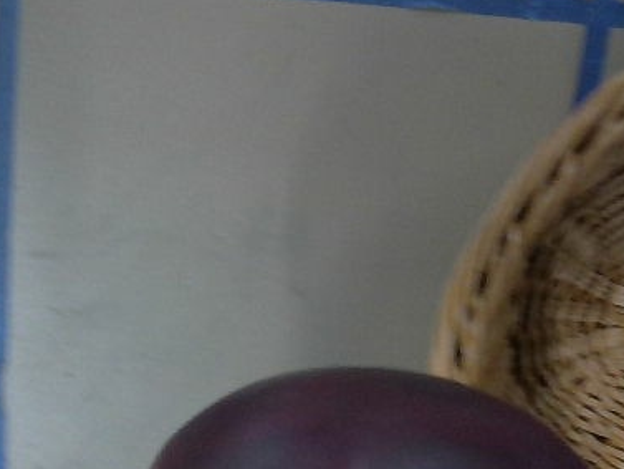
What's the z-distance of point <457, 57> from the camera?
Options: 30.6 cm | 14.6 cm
30.6 cm
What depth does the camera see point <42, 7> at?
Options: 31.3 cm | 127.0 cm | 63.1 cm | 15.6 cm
31.3 cm
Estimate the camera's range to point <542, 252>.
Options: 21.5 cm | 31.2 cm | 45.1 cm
31.2 cm
